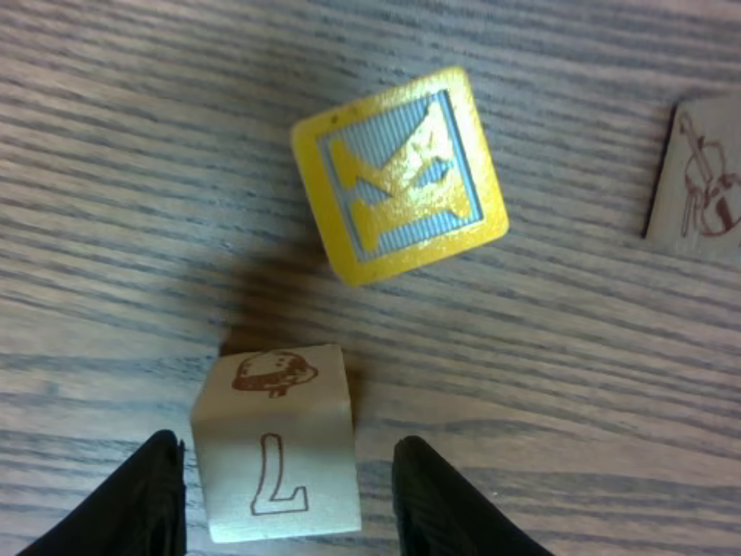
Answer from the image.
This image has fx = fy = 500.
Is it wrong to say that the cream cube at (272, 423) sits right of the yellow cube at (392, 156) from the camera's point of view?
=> Yes
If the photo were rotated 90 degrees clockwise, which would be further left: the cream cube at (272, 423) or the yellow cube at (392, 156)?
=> The cream cube
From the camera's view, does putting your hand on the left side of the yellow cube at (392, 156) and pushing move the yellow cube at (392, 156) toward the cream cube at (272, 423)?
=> No
